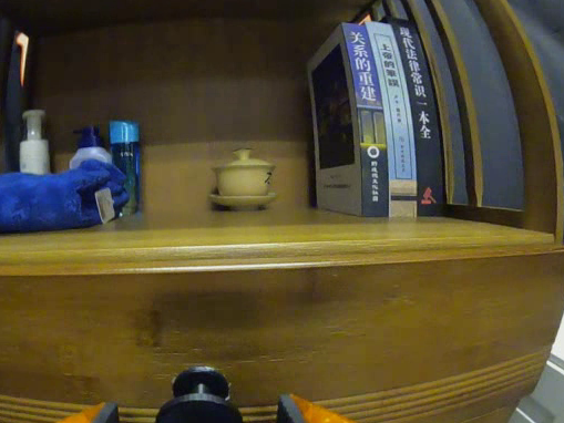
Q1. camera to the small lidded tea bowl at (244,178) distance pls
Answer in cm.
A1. About 48.9 centimetres.

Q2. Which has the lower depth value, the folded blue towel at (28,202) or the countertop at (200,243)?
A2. The countertop.

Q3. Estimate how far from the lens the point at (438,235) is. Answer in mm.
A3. About 248 millimetres.

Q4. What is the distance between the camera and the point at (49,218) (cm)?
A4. About 28.1 centimetres.

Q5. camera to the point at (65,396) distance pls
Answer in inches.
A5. About 6.7 inches.

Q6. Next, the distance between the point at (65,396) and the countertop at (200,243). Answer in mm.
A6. About 146 millimetres.

